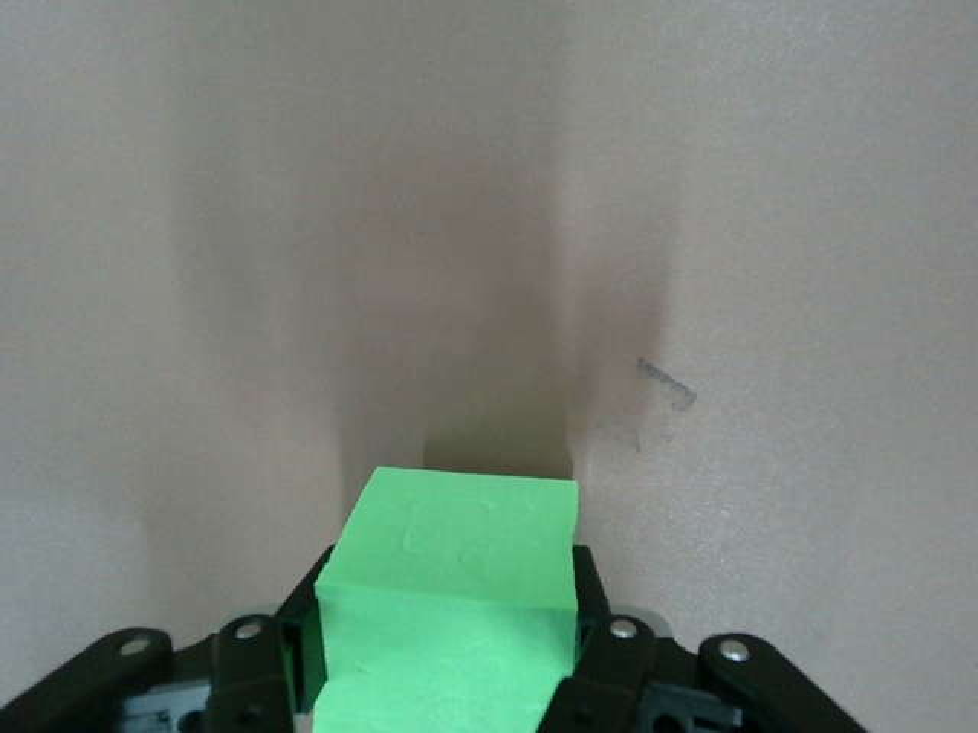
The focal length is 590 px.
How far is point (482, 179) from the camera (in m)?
0.165
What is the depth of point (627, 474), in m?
0.179
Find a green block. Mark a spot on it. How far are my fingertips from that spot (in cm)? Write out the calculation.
Where the fingertips would meet: pixel (456, 596), depth ≈ 16.4 cm
Green block: pixel (446, 581), depth ≈ 12.6 cm
Ahead = object depth - fingertip depth = 12.6 - 16.4 = -3.8 cm
Right of the fingertips ≈ 0.0 cm
Down from the fingertips ≈ -1.8 cm
Distance = √(ahead² + right² + down²) = √((-3.8)² + 0.0² + (-1.8)²) = 4.2 cm
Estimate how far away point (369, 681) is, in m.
0.128
